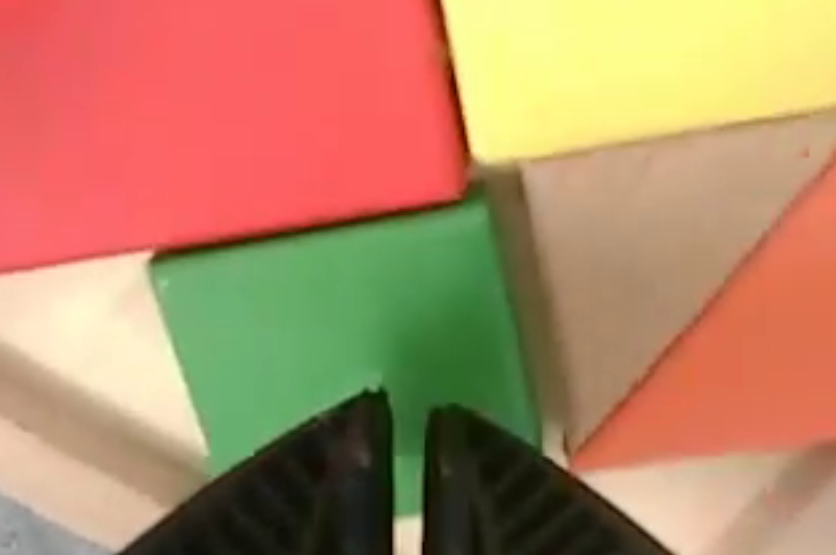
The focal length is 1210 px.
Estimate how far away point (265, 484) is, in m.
0.108
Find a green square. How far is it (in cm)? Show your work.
Position in the image: (287, 324)
Opposite edges: (197, 402), (520, 340)
Apparent size = sqrt((520 - 197)^2 + (402 - 340)^2) = 329 px
Actual size ≈ 3.6 cm
Distance from the camera = focal length * actual size / apparent size = 1210 * 3.6 / 329 = 13.2 cm
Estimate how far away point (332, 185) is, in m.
0.118
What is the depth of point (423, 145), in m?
0.116
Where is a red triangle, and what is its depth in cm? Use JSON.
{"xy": [185, 54], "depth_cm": 11.4}
